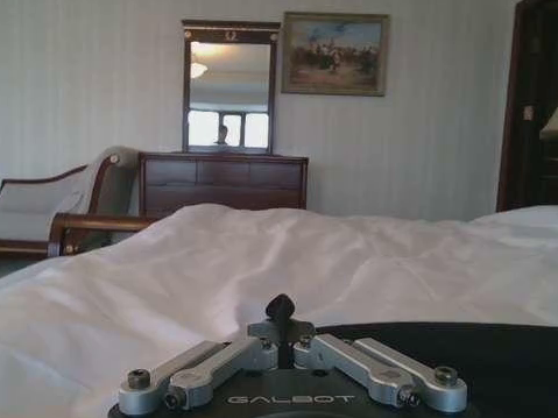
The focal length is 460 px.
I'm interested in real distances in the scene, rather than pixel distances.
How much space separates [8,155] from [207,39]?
5.968 feet

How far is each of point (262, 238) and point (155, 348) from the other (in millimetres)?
629

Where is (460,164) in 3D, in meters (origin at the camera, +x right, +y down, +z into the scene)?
(1.432, -0.348, 3.715)

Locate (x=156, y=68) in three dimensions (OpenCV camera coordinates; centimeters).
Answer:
(-94.8, -109.2, 353.6)

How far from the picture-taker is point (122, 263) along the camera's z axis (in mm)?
572

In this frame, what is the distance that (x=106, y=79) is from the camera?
352.2 cm

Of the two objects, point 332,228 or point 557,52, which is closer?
point 332,228

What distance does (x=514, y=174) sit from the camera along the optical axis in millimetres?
3598

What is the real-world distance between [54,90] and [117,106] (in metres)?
0.507

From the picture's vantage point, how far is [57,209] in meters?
3.038

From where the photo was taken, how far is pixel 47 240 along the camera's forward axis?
2805 mm

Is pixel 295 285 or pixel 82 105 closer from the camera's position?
pixel 295 285

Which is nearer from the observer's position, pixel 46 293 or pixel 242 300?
pixel 46 293

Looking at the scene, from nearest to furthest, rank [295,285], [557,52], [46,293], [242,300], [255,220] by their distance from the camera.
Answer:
[46,293], [242,300], [295,285], [255,220], [557,52]

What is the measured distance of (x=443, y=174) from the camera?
12.186 ft

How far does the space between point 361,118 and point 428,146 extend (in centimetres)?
57.0

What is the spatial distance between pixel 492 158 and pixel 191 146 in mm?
2369

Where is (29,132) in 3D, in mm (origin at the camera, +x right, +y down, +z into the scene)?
(-1965, -608, 3515)

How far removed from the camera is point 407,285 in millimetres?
590

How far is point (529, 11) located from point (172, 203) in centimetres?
294.1

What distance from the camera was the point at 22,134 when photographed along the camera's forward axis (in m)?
3.512

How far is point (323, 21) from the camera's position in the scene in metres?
3.575

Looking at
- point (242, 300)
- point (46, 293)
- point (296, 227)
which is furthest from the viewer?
point (296, 227)
